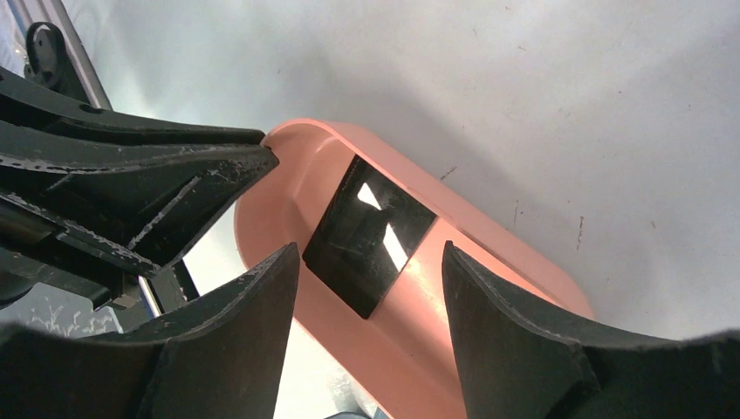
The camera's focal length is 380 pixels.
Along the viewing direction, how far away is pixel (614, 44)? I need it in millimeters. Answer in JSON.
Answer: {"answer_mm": 152}
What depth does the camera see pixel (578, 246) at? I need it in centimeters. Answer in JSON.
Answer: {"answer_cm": 17.0}
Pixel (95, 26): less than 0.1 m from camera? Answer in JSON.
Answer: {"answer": false}
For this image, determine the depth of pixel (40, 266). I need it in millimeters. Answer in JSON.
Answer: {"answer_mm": 147}
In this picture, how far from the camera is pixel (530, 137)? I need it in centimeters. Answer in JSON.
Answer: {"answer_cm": 17.3}
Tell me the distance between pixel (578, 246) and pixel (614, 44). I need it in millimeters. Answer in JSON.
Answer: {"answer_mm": 86}
